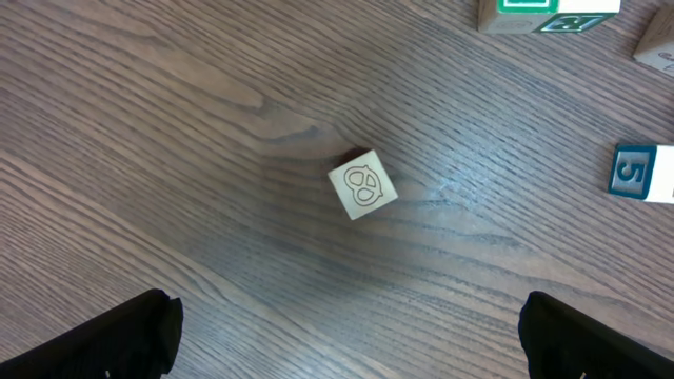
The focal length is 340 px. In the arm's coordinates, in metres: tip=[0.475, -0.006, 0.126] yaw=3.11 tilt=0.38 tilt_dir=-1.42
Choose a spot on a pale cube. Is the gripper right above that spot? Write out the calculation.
Pale cube: at (363, 186)
Where the gripper would land: (350, 225)
Offset right in the picture ≈ 0.007 m
Offset up in the picture ≈ 0.027 m
Picture right, in the arm's axes = (cos(yaw), sin(yaw)) = (cos(3.11), sin(3.11)) = (-1.000, 0.032)
Picture up, in the arm's axes = (-sin(yaw), cos(yaw)) = (-0.032, -1.000)
Move = offset right · picture right + offset up · picture up = 0.007 · (-1.000, 0.032) + 0.027 · (-0.032, -1.000) = (-0.008, -0.027) m
Goal = tip + move = (0.475, -0.006) + (-0.008, -0.027) = (0.467, -0.033) m
Distance to move = √((-0.008)² + (-0.027)²) = 0.028 m
Lined up (within 0.02 m)? 0.028 ≥ 0.02, so no
